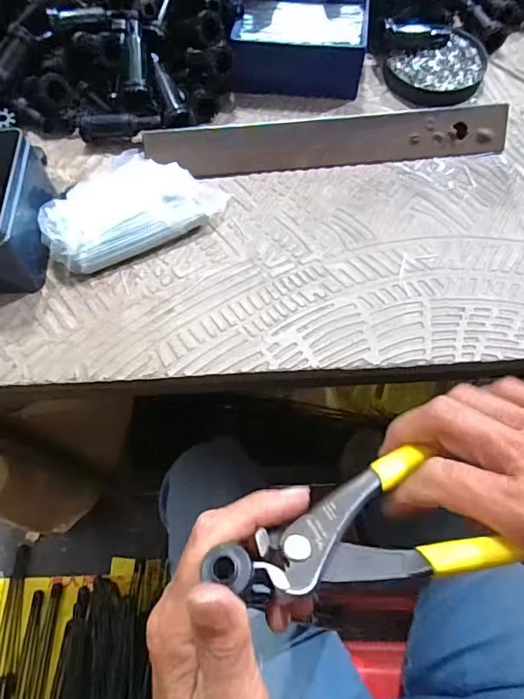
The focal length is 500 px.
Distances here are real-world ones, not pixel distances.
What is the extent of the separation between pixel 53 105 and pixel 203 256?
0.614ft

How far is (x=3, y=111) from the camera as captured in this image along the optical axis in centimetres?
41.1

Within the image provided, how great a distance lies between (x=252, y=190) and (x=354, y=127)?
0.320 ft

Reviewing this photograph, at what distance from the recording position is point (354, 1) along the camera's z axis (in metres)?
0.416

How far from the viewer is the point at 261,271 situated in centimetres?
35.8

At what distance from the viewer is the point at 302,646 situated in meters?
0.441

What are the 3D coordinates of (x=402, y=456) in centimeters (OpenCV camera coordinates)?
(6.3, 4.8, 22.6)

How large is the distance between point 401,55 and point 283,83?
0.346ft

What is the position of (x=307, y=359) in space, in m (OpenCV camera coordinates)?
(0.030, 0.006, 0.330)

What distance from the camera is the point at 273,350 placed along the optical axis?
0.333 meters

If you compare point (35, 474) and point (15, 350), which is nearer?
point (15, 350)

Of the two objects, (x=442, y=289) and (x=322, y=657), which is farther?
(x=322, y=657)

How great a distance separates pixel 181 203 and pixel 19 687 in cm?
100.5

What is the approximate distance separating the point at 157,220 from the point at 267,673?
1.233 ft

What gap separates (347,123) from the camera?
398 millimetres

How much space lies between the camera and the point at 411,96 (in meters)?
0.429

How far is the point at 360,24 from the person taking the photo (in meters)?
0.419

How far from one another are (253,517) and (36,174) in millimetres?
311

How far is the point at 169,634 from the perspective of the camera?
19.3cm

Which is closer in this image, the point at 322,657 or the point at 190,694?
the point at 190,694

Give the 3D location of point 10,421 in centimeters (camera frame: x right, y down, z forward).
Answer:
(-28.5, 8.1, 56.2)

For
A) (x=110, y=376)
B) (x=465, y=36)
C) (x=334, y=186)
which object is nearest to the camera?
(x=110, y=376)

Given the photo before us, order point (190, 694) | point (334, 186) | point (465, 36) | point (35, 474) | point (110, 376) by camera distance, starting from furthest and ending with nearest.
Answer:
point (35, 474) > point (465, 36) > point (334, 186) > point (110, 376) > point (190, 694)
